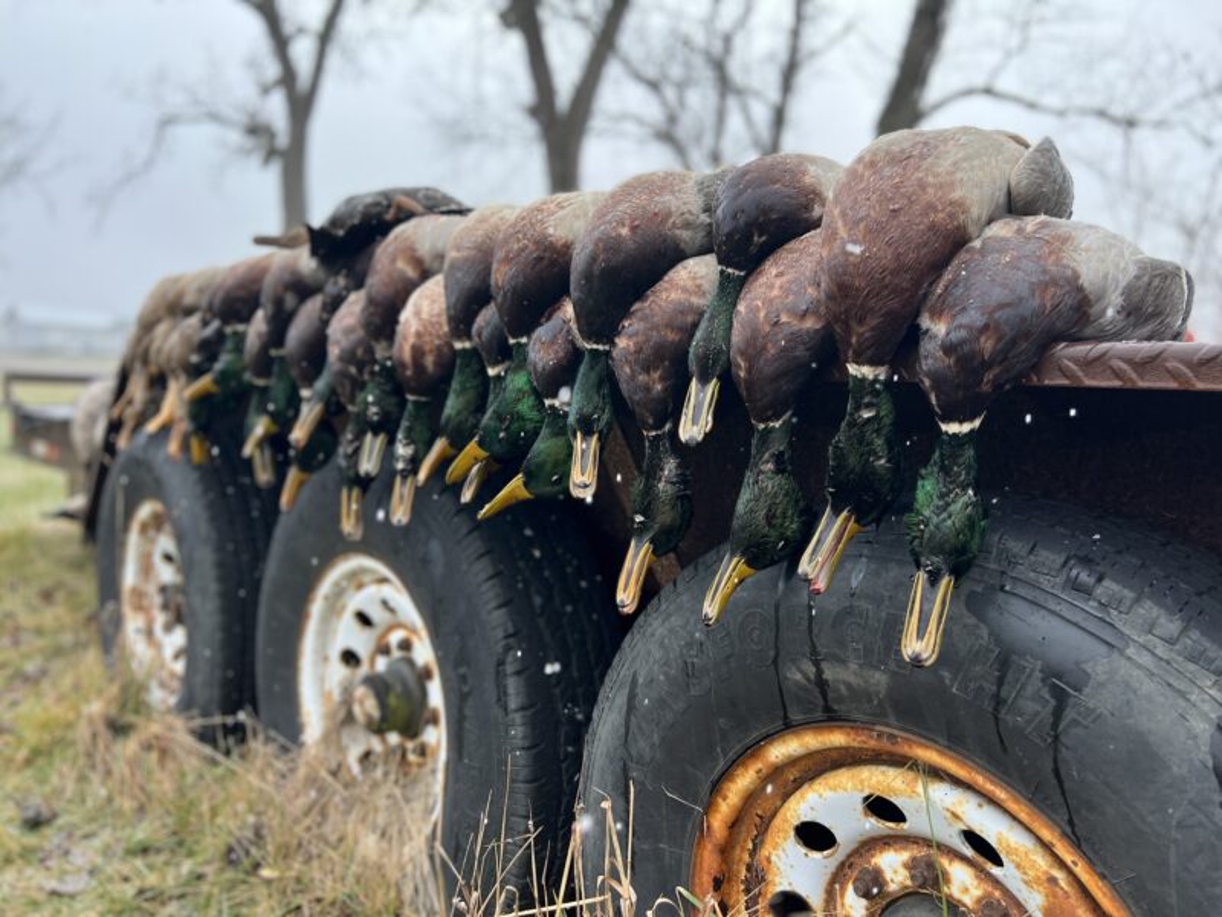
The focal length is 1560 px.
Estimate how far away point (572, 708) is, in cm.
260.6
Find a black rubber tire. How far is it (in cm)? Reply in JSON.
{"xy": [474, 641], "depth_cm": 263.0}
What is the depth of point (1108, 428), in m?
2.035
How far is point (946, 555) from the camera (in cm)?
191.7
